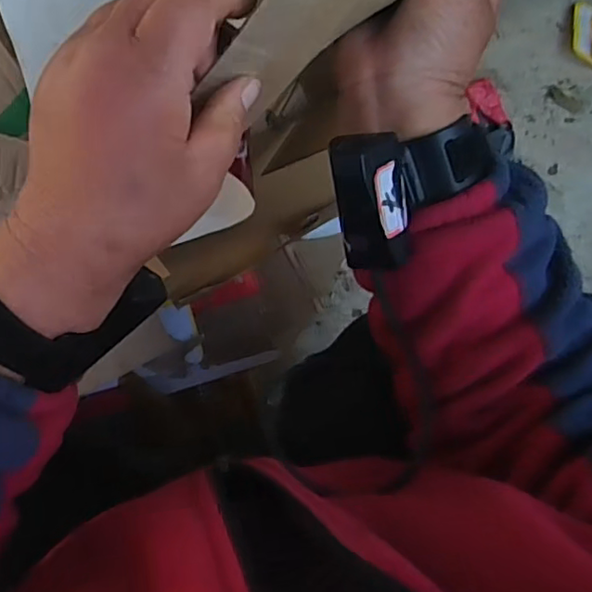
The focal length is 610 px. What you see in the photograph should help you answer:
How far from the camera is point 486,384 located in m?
0.33

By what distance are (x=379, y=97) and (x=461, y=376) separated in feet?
0.50

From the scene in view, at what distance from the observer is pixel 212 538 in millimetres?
236

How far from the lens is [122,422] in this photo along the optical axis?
60.5cm

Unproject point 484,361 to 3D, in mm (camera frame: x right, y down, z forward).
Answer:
(97, 33, 329)

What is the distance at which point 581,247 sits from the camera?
86.8 cm

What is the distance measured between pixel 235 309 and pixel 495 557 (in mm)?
402

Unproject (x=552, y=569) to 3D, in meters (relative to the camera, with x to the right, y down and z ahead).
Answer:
(0.092, 0.099, 0.236)

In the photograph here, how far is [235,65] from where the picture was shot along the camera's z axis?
0.26m

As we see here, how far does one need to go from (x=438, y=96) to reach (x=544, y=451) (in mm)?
179

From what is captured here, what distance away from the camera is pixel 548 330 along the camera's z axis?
1.044 ft

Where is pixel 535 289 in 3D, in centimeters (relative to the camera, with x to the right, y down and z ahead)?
(12.3, -0.4, 32.8)

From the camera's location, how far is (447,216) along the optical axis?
314 mm

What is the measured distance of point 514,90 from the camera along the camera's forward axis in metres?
0.82

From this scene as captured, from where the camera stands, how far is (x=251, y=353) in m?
0.62

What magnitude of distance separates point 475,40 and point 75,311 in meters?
0.23

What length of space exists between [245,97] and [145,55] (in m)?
0.06
